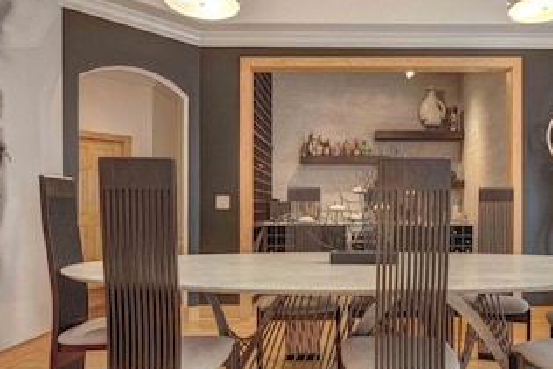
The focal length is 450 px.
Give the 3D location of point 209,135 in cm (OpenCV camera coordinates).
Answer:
(-55, -44, 437)

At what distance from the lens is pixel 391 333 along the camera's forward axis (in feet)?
4.43

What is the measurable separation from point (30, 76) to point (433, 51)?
3.06 metres

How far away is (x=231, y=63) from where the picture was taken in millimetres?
4345

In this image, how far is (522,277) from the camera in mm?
1440

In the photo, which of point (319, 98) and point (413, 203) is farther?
point (319, 98)

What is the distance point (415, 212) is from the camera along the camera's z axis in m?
1.31

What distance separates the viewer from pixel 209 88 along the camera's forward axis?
172 inches

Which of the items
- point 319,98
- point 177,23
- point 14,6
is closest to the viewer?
point 14,6

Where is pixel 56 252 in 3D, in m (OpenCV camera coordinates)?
(-0.97, 0.32, 2.36)

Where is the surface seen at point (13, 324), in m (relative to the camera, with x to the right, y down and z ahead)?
(-1.62, 0.91, 3.33)

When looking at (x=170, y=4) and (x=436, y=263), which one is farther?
(x=170, y=4)

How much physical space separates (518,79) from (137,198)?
3547 millimetres

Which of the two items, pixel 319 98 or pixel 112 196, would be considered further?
pixel 319 98

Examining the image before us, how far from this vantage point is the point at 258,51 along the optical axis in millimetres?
4291

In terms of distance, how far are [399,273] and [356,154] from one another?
4.69 metres

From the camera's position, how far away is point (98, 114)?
6.28 meters

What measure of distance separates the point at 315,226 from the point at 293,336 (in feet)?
4.01

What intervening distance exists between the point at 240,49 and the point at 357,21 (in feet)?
3.69

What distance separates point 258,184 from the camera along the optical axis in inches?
190

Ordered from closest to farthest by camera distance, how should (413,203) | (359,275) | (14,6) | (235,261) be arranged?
(413,203) → (359,275) → (235,261) → (14,6)

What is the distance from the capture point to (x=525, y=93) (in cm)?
372

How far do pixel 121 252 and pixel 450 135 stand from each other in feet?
16.5
